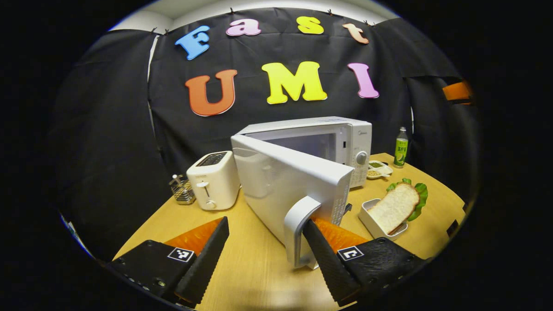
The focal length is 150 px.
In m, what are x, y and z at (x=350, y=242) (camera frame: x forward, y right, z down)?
(0.083, 0.057, 0.074)

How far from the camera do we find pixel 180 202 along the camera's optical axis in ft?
1.42

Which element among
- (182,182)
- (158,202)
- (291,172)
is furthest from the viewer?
(158,202)

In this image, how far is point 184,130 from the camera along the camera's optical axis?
68.1 cm

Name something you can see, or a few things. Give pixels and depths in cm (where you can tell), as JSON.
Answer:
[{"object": "microwave", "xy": [339, 143], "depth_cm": 41.8}, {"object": "small white tray", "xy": [369, 220], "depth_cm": 26.0}, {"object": "small wire rack", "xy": [182, 190]}, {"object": "bench", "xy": [251, 265], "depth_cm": 21.8}, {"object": "toaster", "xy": [213, 179], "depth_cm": 37.4}]

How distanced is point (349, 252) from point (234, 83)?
32.94 inches

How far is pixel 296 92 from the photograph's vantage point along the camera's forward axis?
0.73 meters

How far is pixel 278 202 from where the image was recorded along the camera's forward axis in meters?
0.21

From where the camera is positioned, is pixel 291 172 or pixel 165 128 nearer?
pixel 291 172

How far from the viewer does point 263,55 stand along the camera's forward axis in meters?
0.66

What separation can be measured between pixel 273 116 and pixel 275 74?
10.73 inches

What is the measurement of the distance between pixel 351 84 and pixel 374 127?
340mm

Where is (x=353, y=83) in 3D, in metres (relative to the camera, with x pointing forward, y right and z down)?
(0.715, 0.483, -0.500)

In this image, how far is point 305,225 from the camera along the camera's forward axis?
0.13 m

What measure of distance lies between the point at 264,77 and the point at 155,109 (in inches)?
26.51

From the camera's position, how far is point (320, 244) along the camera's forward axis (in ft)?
0.29

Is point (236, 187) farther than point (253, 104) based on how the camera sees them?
No

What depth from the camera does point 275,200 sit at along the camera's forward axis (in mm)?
218
